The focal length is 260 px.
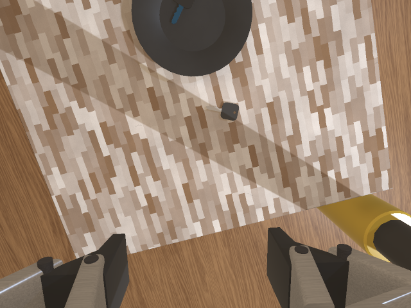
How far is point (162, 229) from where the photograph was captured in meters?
0.422

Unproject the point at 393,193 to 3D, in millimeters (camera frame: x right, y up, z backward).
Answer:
(774, -163, -1074)

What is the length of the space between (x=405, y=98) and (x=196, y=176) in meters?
1.009

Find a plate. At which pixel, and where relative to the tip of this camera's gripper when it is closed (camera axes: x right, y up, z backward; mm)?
(192, 34), offset (-14, 210, -248)

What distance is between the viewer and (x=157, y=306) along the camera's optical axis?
3.776 feet

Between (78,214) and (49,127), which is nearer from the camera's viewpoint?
(49,127)

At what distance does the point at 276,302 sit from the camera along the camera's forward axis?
1.163 m

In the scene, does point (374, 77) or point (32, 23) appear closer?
point (32, 23)

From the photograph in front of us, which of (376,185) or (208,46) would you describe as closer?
(208,46)

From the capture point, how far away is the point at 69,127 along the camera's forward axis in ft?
1.264

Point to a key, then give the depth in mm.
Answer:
(227,111), 384 mm

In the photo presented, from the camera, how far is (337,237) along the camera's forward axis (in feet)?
3.631

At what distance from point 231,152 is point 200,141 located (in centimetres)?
5.1

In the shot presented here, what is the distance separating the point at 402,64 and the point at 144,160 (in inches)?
41.88

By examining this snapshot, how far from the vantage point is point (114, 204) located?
0.411 m

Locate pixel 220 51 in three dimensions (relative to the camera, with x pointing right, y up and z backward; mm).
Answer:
(20, 142, -360)

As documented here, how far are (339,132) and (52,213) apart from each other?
3.549 ft

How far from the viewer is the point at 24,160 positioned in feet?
3.296

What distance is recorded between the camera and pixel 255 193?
41.4cm
